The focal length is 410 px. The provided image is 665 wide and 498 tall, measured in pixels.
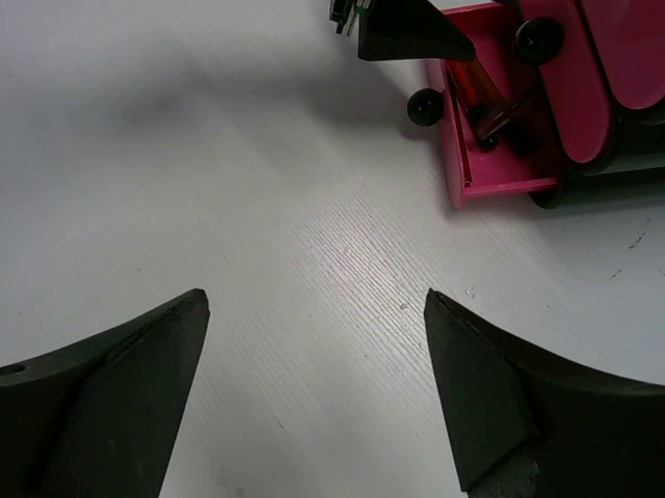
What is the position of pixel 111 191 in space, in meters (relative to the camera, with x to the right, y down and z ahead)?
(-0.196, -0.057, 0.358)

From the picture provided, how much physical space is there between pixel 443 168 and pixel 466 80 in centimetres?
7.6

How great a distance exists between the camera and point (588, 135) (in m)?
0.250

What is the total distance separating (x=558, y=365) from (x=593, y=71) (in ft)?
0.757

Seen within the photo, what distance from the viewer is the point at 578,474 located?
0.206 feet

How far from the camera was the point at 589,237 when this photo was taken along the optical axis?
1.088ft

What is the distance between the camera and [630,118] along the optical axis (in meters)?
0.218

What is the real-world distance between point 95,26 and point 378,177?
13.09 inches

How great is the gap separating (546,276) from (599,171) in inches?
3.92

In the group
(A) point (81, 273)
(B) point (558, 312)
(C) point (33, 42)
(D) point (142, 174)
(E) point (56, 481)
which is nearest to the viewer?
(E) point (56, 481)

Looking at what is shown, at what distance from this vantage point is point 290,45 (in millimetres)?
394

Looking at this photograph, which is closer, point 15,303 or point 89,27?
point 15,303

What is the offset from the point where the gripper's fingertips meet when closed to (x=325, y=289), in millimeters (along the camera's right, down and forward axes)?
(1, 11, 178)

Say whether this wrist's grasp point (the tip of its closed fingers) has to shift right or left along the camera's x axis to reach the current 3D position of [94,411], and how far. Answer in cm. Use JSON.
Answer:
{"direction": "left", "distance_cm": 4.1}

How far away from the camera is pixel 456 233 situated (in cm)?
33.6

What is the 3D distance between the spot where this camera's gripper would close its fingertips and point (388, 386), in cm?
18.3

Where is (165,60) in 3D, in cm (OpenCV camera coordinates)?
(-16.4, -19.1, 39.5)

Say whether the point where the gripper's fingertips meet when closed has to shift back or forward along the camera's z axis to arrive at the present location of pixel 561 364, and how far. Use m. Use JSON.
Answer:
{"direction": "back", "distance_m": 0.067}

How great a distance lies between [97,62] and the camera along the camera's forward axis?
0.398 metres

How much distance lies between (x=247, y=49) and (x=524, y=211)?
0.299 m

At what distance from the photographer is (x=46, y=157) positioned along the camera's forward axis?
0.371 meters

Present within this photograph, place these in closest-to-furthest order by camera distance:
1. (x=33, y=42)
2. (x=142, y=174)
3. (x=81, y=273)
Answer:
(x=81, y=273) → (x=142, y=174) → (x=33, y=42)

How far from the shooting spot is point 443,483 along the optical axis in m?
0.286

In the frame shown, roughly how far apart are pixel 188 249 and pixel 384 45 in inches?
8.61

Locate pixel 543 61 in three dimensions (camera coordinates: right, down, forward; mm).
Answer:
(143, -132, 273)

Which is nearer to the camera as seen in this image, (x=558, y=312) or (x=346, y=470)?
(x=346, y=470)
